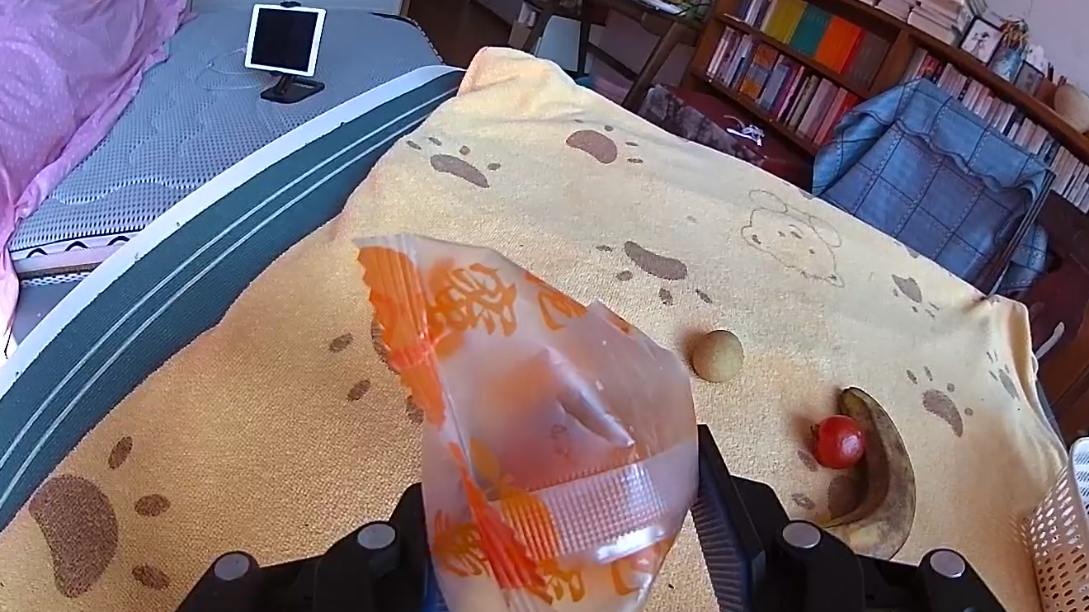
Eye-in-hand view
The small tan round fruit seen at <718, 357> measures 3 cm across.
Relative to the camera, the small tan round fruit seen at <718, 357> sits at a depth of 25 cm.
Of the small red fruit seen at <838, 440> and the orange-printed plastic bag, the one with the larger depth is the small red fruit.
